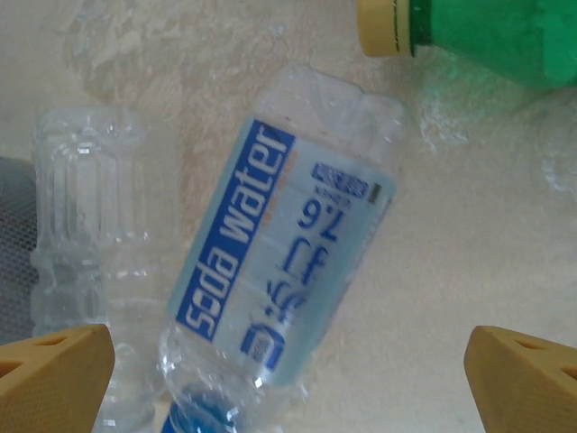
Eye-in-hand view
Q: Sweeping your eyes across the image from left to right, which do you reach first, the blue-labelled bottle at (303, 194) or the green bottle at (524, 40)?
A: The blue-labelled bottle
Q: If the green bottle at (524, 40)'s image x-coordinate (increasing rightward) were mistakenly reported using the blue-labelled bottle at (303, 194)'s, would the value be too large or too small?
A: Too small
Q: A scanner reads this picture one horizontal line at a time, beginning with the bottom line. Which of the green bottle at (524, 40) or the blue-labelled bottle at (303, 194) does it reach first?
A: The blue-labelled bottle
